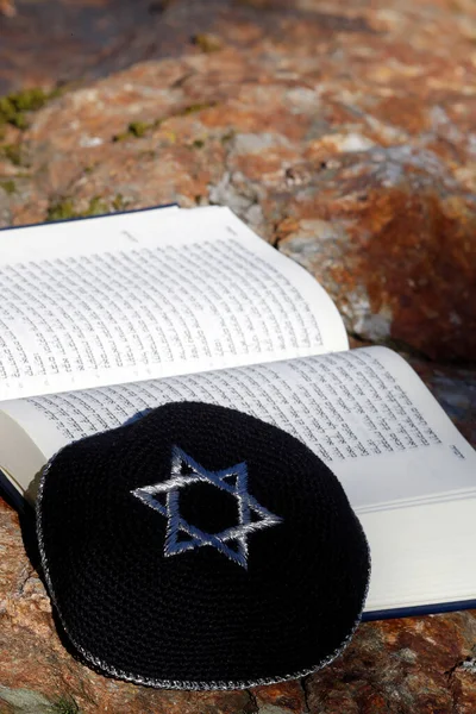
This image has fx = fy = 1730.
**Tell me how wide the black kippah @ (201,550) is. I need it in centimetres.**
16.0 cm

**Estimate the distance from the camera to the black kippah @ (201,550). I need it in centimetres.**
80.6 cm

